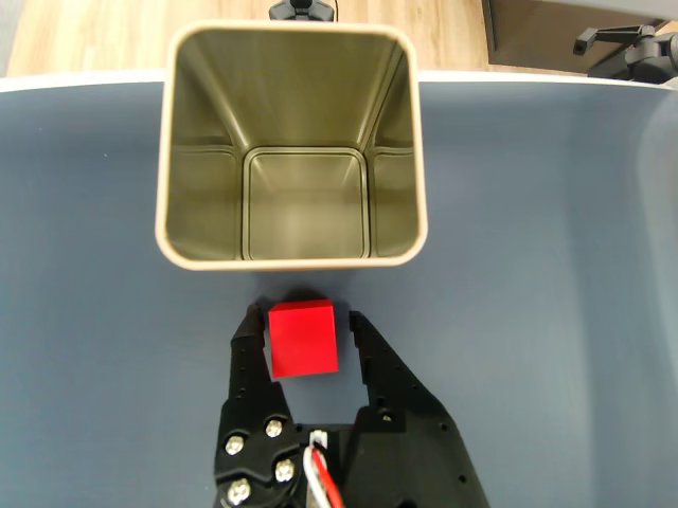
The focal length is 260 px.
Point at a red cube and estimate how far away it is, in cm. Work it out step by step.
Location: (303, 337)
Opposite edges: (269, 341), (336, 337)
Size in pixels = √((336 - 269)² + (341 - 337)²) = 67 px
Actual size ≈ 3.3 cm
Depth = focal length · actual size / size in pixels = 260 · 3.3 / 67 = 12.8 cm
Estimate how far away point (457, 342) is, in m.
0.162
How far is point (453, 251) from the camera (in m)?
0.172
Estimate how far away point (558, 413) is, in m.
0.158
